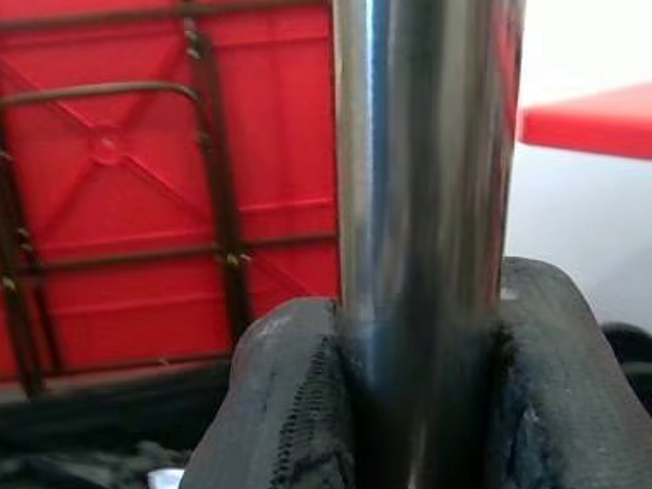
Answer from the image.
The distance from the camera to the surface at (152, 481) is 36 inches.
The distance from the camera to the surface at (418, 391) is 3 inches.
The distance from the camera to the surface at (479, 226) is 3 inches.
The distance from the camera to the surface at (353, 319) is 3 inches.
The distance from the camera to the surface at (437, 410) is 3 inches.
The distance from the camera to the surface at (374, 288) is 3 inches.
